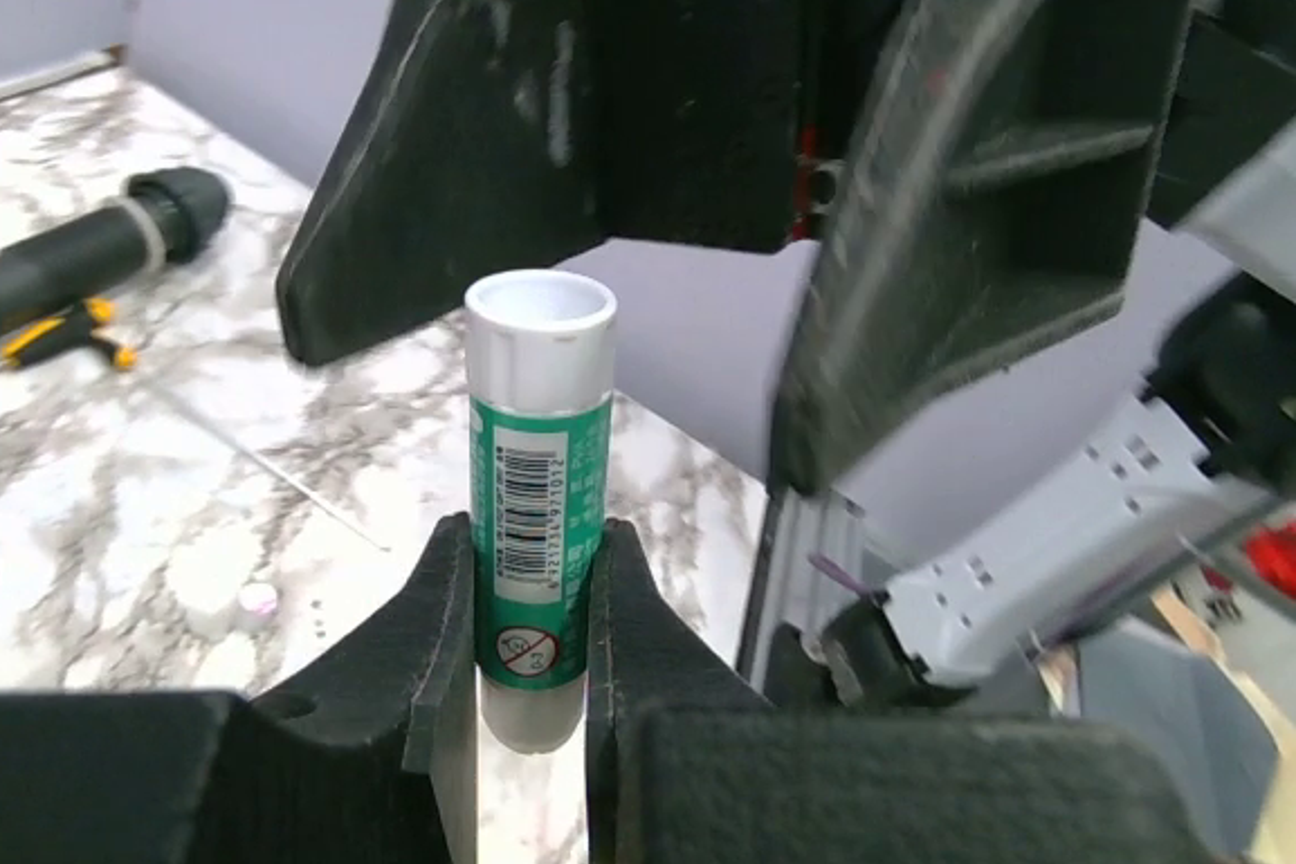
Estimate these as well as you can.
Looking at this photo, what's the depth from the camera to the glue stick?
4.1 inches

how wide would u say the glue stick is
0.7 inches

